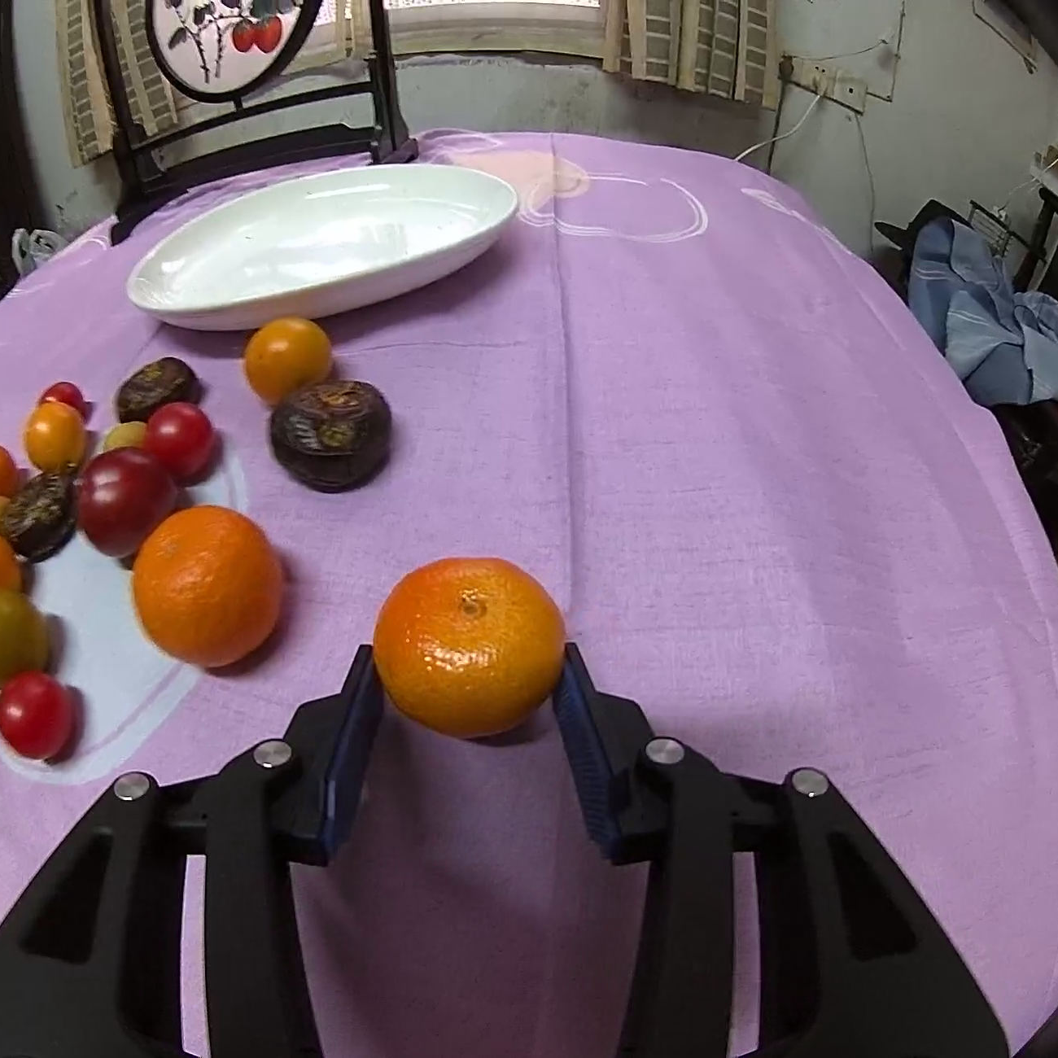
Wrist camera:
**hey, quick one: which side does the larger orange at (207, 584) need to scoot toward to be centred horizontally in the picture?
[A] right
[B] left**
[A]

**Can you tell me if the larger orange at (207, 584) is right or left of the mandarin in this shot?
[A] left
[B] right**
[A]

**Is the mandarin less than 2 cm wide?
[A] Yes
[B] No**
[B]

